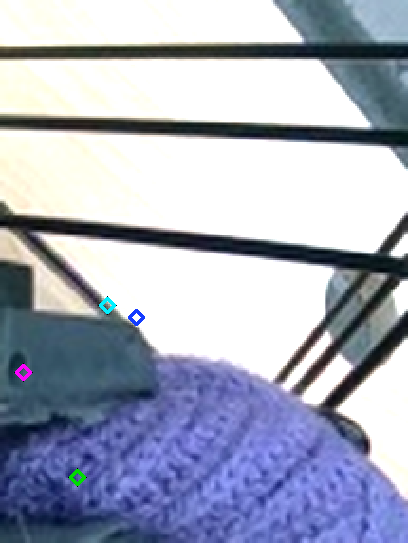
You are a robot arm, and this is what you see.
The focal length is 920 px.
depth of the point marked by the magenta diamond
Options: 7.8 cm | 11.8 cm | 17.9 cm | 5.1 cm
7.8 cm
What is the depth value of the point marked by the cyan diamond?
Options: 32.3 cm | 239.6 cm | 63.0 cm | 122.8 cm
32.3 cm
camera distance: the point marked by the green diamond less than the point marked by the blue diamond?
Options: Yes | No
Yes
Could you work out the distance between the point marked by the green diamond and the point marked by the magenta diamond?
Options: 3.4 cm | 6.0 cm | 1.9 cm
1.9 cm
